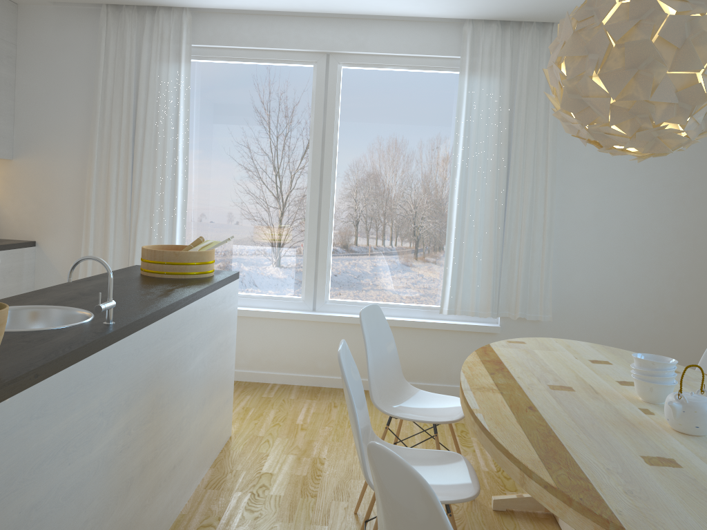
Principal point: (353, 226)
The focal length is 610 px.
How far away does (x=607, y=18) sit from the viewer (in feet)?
6.33

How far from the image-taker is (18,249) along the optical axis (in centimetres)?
438

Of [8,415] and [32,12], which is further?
[32,12]

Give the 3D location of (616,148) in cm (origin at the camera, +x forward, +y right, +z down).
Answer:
(212, 91, -27)

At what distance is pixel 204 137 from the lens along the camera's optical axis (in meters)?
4.60

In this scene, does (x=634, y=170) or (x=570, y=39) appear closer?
(x=570, y=39)

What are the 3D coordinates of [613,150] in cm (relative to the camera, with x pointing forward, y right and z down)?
(212, 90, -26)

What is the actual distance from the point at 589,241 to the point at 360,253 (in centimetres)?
165

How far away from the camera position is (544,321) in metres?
4.43

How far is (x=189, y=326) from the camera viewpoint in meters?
2.62

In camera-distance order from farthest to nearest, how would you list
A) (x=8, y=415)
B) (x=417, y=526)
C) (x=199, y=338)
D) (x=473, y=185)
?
(x=473, y=185) > (x=199, y=338) > (x=8, y=415) > (x=417, y=526)

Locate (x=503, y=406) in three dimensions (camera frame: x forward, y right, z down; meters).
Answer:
(2.06, 0.51, 0.61)

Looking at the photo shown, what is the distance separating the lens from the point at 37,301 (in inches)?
89.1

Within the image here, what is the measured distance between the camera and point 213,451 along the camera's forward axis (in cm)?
315

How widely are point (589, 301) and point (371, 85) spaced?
2234mm

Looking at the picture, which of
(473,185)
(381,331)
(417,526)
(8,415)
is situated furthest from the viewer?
(473,185)

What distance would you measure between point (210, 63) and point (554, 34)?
2.49 m

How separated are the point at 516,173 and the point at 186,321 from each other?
2669mm

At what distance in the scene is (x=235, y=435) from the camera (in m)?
3.53

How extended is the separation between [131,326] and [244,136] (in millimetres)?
2763

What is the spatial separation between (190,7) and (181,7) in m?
0.10

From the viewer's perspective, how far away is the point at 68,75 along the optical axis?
4.53 m

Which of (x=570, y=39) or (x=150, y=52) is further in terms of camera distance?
(x=150, y=52)
